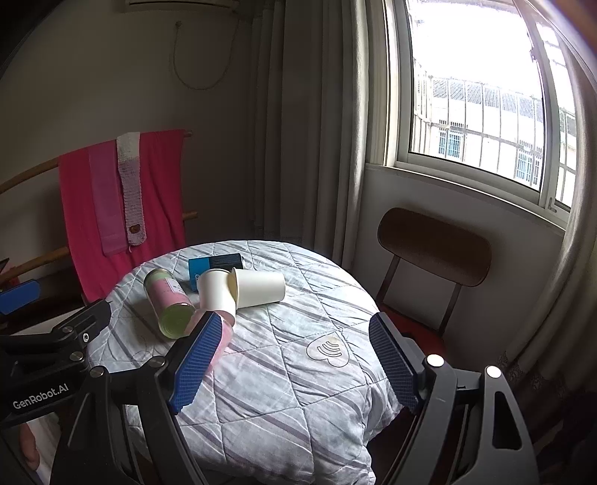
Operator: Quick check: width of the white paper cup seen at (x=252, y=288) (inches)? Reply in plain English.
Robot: Something like 2.3 inches.
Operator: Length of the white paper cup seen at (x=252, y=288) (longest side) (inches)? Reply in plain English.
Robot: Somewhere around 3.8 inches.
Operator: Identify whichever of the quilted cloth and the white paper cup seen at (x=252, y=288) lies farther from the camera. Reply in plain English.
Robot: I'd go with the white paper cup.
